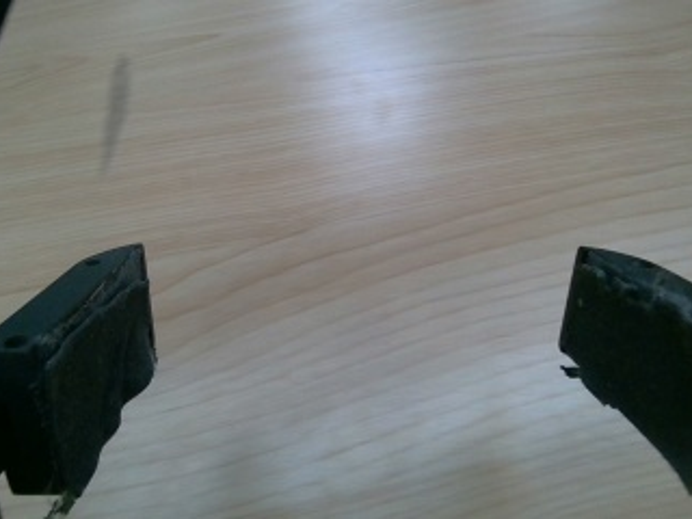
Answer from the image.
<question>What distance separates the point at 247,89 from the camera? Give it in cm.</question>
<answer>21.8</answer>
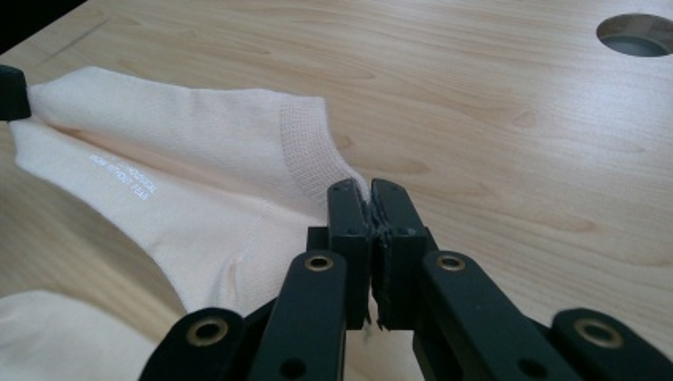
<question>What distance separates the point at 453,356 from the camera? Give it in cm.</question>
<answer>6.3</answer>
